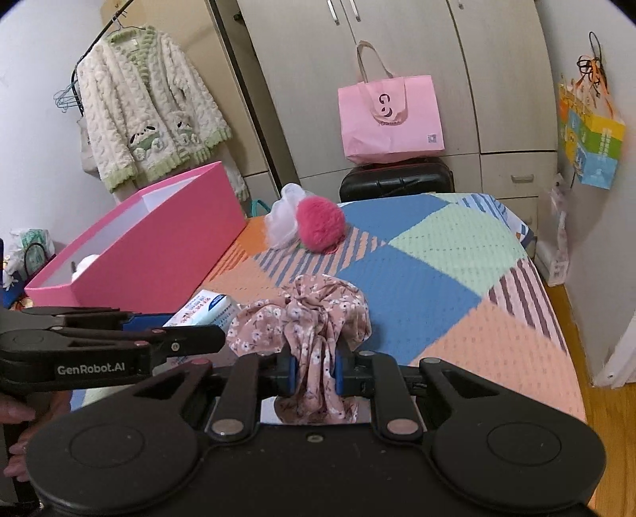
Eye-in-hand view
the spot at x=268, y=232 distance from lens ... 34.2 centimeters
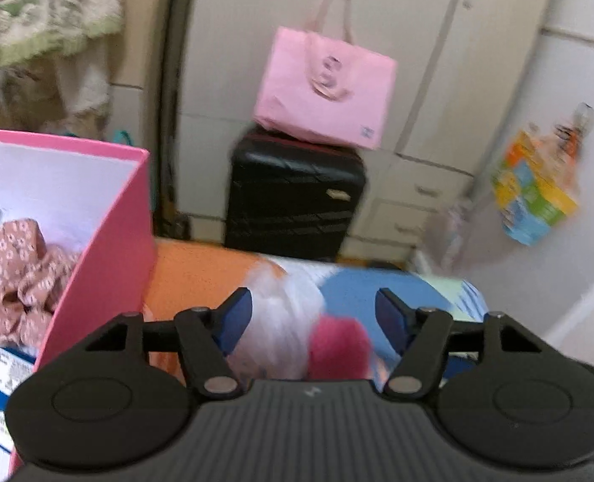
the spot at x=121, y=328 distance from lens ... 8.2 centimeters
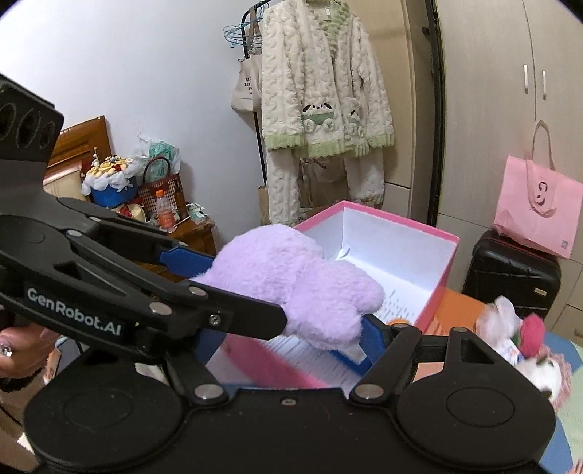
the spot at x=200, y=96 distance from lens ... 113.5 centimeters
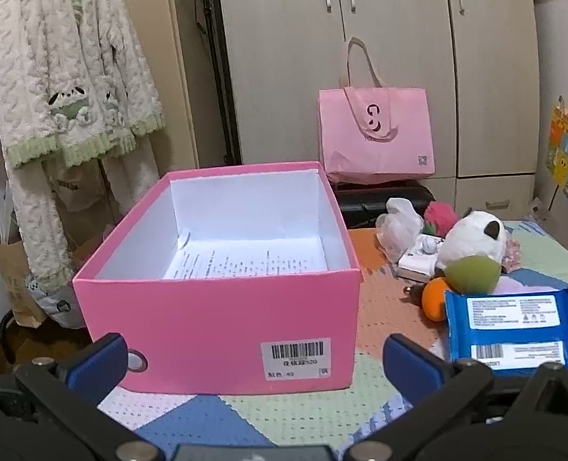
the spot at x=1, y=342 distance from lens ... 119.7 centimeters
